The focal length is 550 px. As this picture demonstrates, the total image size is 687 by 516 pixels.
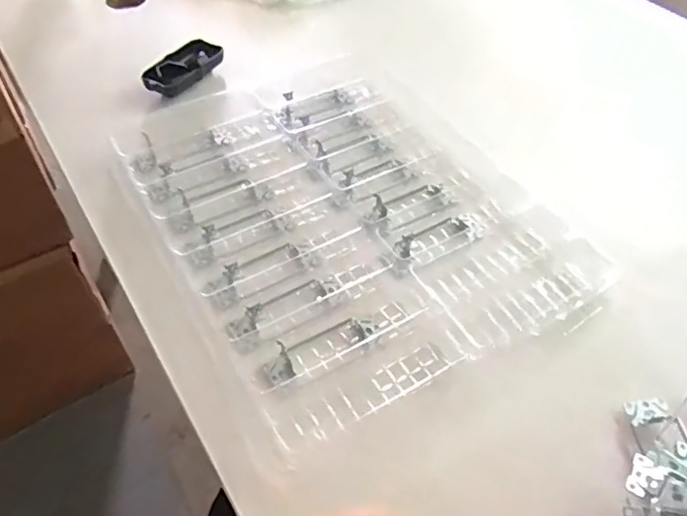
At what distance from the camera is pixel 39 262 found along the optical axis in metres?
0.904

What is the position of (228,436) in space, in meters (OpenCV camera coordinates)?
(-0.086, 0.133, 0.410)

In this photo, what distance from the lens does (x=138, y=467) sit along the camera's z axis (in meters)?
1.058

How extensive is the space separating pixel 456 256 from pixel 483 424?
16.9 cm

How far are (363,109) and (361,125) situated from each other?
2.9 centimetres

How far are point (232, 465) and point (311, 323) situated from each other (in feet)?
0.434

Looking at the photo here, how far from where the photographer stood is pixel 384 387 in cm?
44.0

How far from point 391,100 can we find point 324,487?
0.472 meters

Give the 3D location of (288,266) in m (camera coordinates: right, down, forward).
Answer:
(-0.051, 0.008, 0.509)

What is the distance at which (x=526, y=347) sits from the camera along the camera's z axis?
0.453 m

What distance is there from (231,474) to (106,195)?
1.060 ft

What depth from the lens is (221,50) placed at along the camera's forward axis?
0.709m

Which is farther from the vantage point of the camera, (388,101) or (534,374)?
(388,101)

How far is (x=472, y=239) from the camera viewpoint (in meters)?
0.541

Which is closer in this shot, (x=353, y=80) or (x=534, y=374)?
(x=534, y=374)

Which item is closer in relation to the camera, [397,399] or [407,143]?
[397,399]

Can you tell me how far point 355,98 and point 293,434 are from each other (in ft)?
1.402

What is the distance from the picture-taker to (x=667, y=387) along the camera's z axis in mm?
442

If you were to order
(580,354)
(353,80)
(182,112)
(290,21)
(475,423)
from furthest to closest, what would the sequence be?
(290,21)
(353,80)
(182,112)
(580,354)
(475,423)

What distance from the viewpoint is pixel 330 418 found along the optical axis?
1.383 ft

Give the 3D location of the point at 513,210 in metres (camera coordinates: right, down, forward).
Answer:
(0.174, -0.048, 0.563)

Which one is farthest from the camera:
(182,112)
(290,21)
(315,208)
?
(290,21)

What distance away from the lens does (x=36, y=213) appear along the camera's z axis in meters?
0.863
